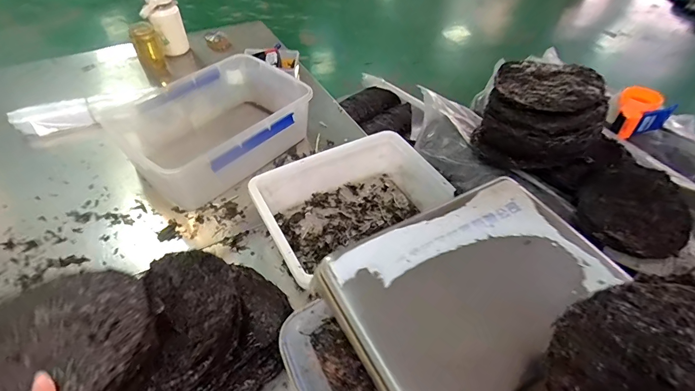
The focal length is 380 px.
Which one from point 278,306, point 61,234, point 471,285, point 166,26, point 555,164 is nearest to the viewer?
point 471,285

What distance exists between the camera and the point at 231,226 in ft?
2.739

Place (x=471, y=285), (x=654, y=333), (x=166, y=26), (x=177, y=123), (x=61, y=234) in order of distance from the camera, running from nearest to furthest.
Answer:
(x=654, y=333), (x=471, y=285), (x=61, y=234), (x=177, y=123), (x=166, y=26)

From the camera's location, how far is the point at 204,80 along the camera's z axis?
101.5 cm

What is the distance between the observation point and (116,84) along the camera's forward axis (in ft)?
3.901

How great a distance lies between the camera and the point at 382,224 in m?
0.830

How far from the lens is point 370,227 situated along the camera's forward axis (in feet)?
2.683

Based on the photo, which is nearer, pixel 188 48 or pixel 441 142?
pixel 441 142

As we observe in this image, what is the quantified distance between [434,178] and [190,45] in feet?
3.368

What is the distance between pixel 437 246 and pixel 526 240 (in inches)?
4.64

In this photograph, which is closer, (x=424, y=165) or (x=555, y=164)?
(x=555, y=164)

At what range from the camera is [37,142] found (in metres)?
1.004

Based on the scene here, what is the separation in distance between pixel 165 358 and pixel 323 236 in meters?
0.378

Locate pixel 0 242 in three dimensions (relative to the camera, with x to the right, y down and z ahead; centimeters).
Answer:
(-70.9, 9.6, 78.0)

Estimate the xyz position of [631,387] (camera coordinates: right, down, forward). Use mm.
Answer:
(235, 159, 316)

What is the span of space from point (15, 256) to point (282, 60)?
2.788 feet

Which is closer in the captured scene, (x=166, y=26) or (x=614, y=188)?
(x=614, y=188)

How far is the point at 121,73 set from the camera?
1.224 metres

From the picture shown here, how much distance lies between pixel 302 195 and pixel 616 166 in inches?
24.23

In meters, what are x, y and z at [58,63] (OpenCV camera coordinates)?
(-0.945, -0.433, 1.248)

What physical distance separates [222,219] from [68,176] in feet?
1.365

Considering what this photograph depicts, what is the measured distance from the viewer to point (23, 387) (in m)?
0.414

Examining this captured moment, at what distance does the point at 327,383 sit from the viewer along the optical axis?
1.579ft
